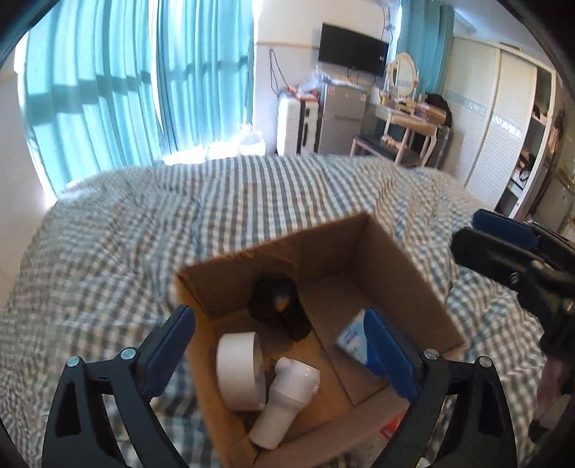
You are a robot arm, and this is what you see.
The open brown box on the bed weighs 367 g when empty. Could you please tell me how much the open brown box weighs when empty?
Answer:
367 g
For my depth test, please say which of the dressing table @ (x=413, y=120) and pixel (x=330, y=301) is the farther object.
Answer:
The more distant is the dressing table @ (x=413, y=120).
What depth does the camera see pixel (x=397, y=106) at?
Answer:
5.3ft, roughly.
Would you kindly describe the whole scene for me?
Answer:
A bedroom is seen from just above a bed, where an open brown box holds a few small items, including white and black ones. Black gripper parts reach in from the bottom and right edges. Behind the bed are bright teal curtains, a wall-mounted screen and a wardrobe with sliding doors.
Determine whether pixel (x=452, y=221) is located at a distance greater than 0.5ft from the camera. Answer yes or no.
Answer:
Yes
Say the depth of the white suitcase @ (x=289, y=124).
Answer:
It's about 5.2ft away.
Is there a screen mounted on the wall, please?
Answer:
Yes, a dark screen is mounted on the wall.
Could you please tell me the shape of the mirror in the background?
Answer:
Round or oval
